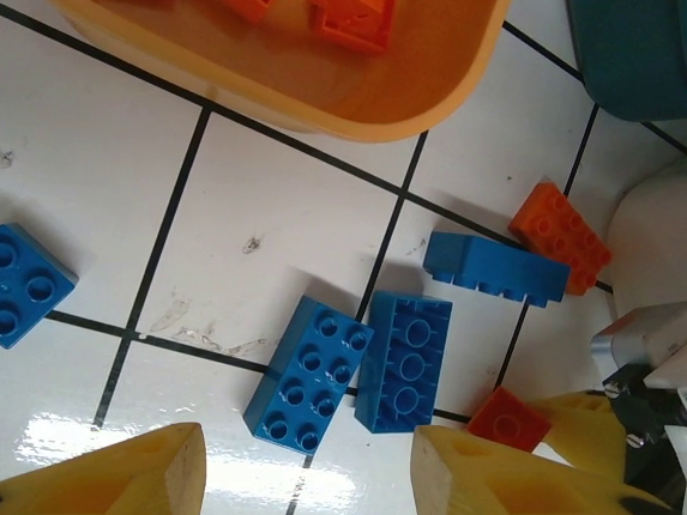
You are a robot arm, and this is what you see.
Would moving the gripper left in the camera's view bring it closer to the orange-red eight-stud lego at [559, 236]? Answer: No.
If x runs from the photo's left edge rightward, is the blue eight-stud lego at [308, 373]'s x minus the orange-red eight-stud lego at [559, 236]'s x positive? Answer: No.
